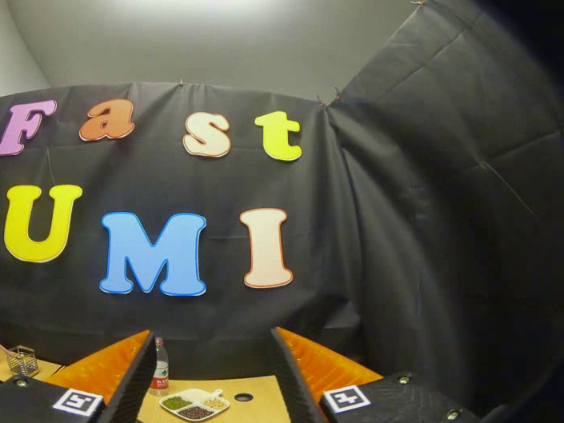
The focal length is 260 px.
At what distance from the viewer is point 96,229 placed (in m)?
0.658

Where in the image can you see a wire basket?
[22, 361]

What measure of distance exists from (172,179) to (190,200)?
109 millimetres

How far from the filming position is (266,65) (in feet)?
7.225

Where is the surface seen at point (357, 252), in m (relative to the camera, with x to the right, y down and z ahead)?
(0.268, 0.152, 0.859)

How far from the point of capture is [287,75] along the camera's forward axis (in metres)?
2.357

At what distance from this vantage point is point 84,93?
0.789m

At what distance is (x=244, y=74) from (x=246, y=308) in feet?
8.245

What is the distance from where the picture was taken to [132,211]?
72.7cm

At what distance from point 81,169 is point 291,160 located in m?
0.818

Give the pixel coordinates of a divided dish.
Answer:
(194, 405)

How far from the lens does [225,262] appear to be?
2.610 ft

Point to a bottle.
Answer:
(160, 371)

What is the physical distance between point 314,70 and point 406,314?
2559 millimetres

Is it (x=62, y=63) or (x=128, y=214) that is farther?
(x=62, y=63)

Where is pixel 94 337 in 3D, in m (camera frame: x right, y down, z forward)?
(-0.553, 0.455, 0.544)

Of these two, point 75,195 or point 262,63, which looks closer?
point 75,195

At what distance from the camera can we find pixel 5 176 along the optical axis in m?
0.536

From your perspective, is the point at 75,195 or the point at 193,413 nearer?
the point at 193,413

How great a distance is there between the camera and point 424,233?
2.238ft
